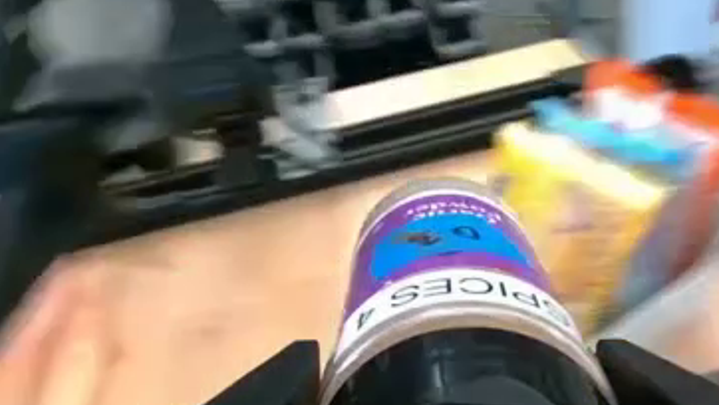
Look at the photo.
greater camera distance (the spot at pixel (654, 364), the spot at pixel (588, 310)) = The spot at pixel (588, 310)
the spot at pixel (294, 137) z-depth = 65 centimeters
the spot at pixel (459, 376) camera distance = 7 centimeters
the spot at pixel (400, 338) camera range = 8 centimeters
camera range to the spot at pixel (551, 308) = 9 centimeters
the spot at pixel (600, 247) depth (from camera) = 37 centimeters
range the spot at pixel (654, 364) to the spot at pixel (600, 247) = 29 centimeters
